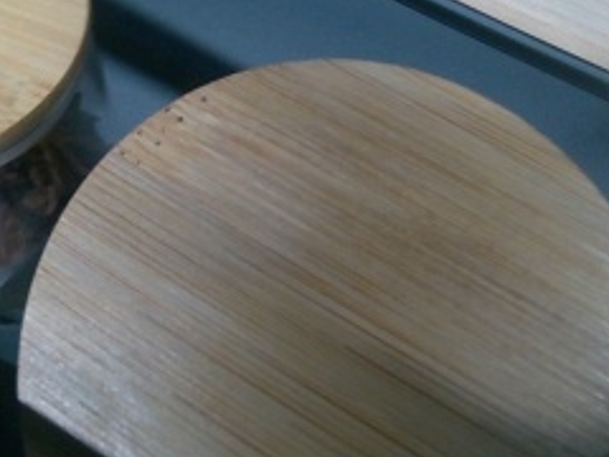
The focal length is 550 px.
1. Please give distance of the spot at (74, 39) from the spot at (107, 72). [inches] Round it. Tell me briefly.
The estimated distance from the spot at (107, 72) to the spot at (74, 39) is 4 inches.
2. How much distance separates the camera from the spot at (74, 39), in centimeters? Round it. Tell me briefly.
Along the camera's viewing axis, the spot at (74, 39) is 10 centimeters out.
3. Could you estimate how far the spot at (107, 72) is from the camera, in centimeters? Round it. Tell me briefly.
From the viewpoint of this photo, the spot at (107, 72) is 20 centimeters away.
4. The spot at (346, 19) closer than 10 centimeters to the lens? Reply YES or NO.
NO.
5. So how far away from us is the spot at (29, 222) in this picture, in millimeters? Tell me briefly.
In this image, the depth of the spot at (29, 222) is roughly 134 millimeters.
